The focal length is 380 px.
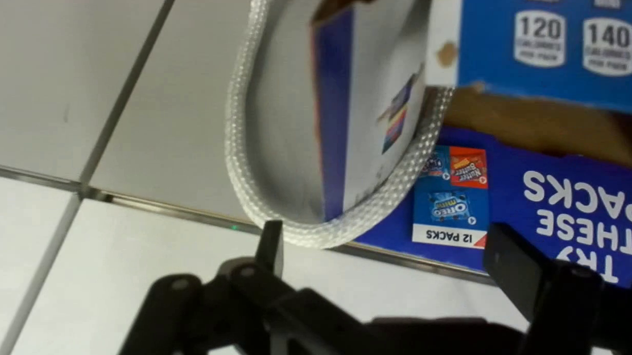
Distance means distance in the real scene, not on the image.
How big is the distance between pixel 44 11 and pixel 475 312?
0.38m

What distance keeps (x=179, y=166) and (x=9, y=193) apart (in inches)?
4.13

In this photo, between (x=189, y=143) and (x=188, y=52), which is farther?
(x=188, y=52)

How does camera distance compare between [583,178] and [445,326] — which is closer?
[445,326]

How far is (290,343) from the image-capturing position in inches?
3.67

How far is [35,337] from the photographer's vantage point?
21.0 centimetres

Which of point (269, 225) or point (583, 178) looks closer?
point (269, 225)

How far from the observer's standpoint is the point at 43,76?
0.885 feet

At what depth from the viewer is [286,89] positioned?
26.8cm

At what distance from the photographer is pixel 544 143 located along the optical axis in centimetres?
25.7

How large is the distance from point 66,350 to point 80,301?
0.03 metres

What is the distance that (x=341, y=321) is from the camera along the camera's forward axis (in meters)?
0.09

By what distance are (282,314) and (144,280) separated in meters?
0.17

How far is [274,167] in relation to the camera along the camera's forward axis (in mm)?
251

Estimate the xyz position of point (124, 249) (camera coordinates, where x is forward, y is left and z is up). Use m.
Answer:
(0.231, 0.118, -0.044)

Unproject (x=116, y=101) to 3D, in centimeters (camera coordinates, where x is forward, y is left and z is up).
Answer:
(26.7, 14.1, 5.4)

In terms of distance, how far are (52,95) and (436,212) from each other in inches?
10.77

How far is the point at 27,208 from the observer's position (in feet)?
0.77

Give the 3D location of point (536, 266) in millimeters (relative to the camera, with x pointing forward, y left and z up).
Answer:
(126, -73, -30)

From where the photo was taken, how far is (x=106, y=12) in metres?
0.29

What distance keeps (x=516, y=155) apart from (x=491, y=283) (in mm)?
87

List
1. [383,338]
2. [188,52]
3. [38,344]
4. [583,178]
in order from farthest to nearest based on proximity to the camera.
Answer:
[188,52]
[583,178]
[38,344]
[383,338]

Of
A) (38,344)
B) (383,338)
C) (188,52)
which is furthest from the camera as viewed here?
(188,52)
